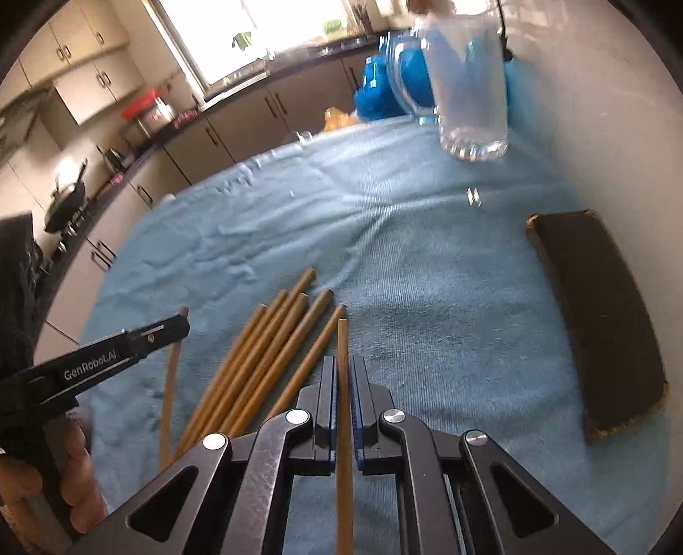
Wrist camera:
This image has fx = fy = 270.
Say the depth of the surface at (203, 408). about 15.3cm
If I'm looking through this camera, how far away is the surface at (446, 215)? about 19.6cm
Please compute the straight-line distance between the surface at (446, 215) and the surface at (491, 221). about 3.7cm
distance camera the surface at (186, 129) about 110.9cm
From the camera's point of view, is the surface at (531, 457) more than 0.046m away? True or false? true
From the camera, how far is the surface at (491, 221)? about 18.0cm
